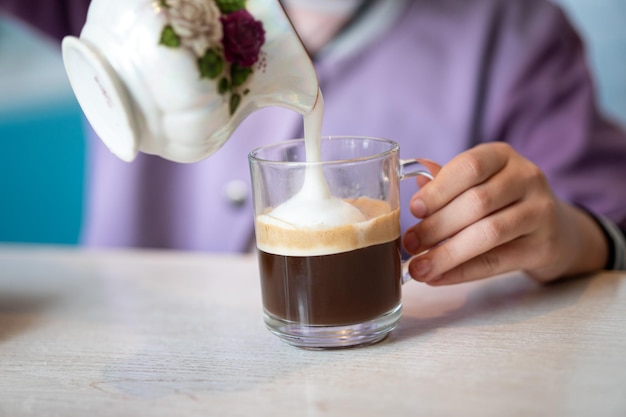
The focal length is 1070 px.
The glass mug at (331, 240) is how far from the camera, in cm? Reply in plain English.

The camera is separated from the glass mug at (331, 240) by 49.4 cm.

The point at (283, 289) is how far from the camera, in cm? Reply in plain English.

The camera is separated from the point at (283, 289) by 51.2 cm.

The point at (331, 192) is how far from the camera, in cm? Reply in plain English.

The camera is separated from the point at (331, 192) by 51.5 cm.

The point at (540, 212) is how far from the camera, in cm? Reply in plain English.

The camera is separated from the point at (540, 212) by 56.0 cm.

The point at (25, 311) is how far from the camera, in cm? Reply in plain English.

The camera is separated from the point at (25, 311) by 61.1 cm.

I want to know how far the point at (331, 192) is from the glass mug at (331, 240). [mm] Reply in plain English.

The distance separating the point at (331, 192) and the glass mug at (331, 240) is roughly 31 mm.

